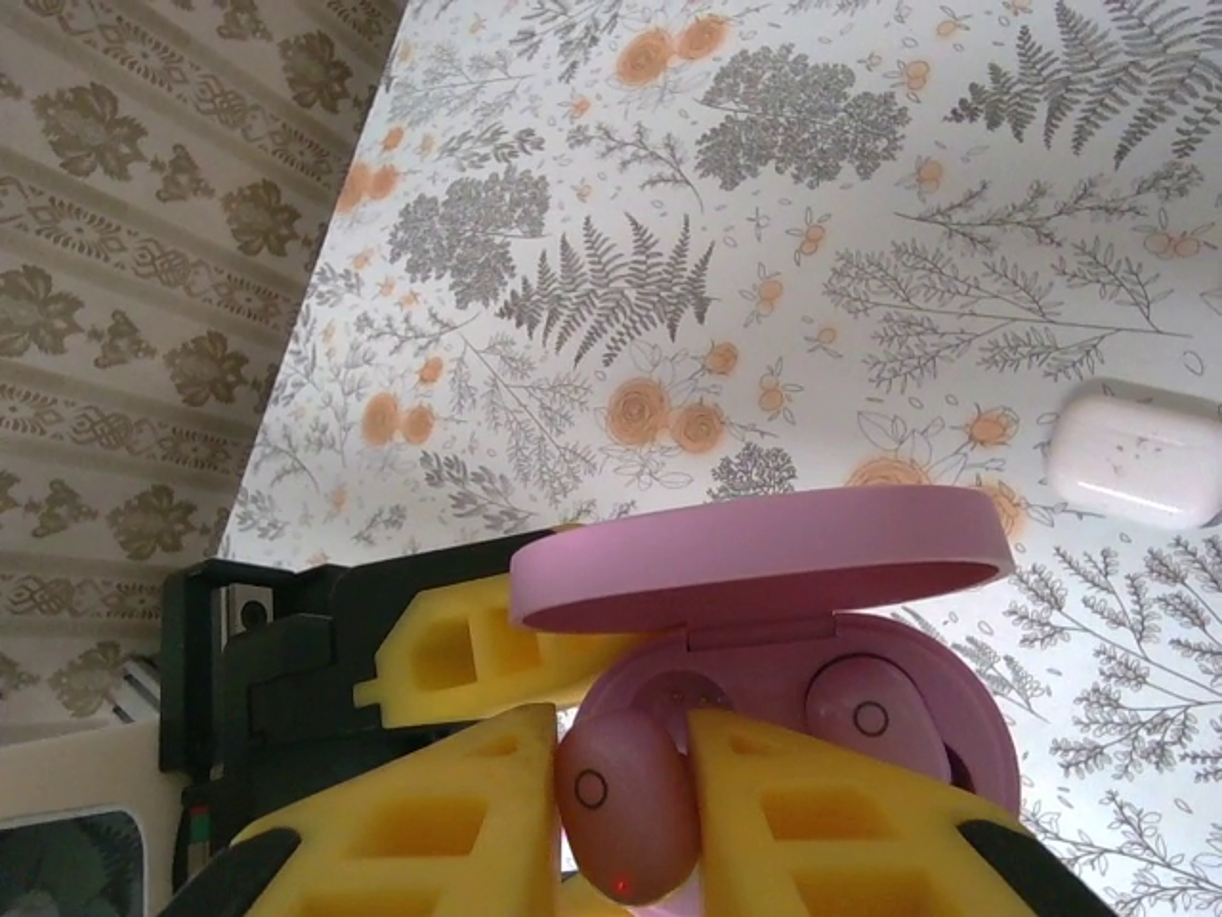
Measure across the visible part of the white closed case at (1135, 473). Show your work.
Actual size ≈ 4.4 cm
Edges: (1126, 519), (1150, 407)
Size in pixels = √((1150 - 1126)² + (519 - 407)²) = 115 px
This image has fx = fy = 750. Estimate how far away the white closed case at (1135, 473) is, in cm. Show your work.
Distance from the camera = focal length × actual size / size in pixels = 750 × 4.4 / 115 = 28.7 cm
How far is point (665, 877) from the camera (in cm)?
7.7
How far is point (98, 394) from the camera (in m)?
0.588
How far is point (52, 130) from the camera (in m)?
0.526
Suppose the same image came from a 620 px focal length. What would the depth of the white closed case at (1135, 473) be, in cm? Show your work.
Distance from the camera = focal length × actual size / size in pixels = 620 × 4.4 / 115 = 23.7 cm
